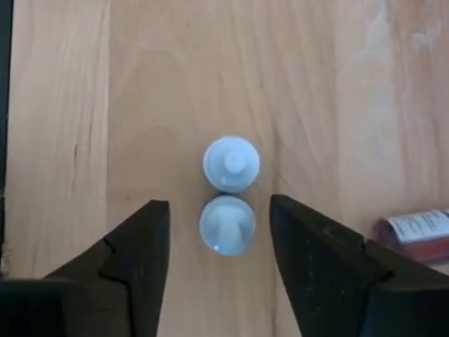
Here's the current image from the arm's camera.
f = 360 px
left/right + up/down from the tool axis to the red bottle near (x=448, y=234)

right: 3.0 inches / down: 0.5 inches

